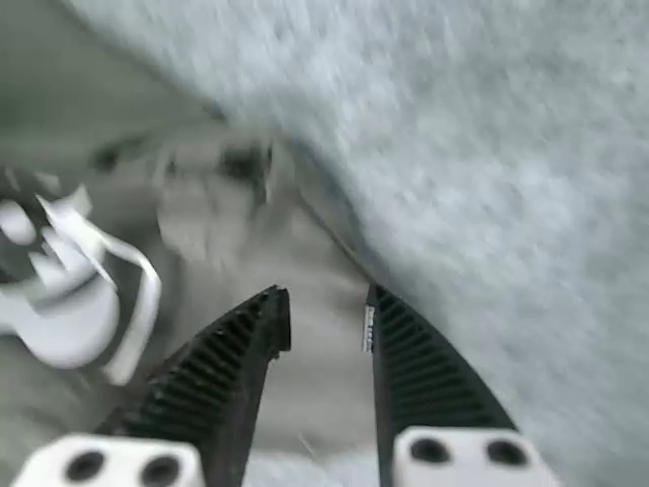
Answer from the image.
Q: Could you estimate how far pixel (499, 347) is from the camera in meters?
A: 0.189 metres
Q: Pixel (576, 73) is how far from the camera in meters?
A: 0.145 metres
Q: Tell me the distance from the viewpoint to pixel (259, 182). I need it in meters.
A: 0.155 metres
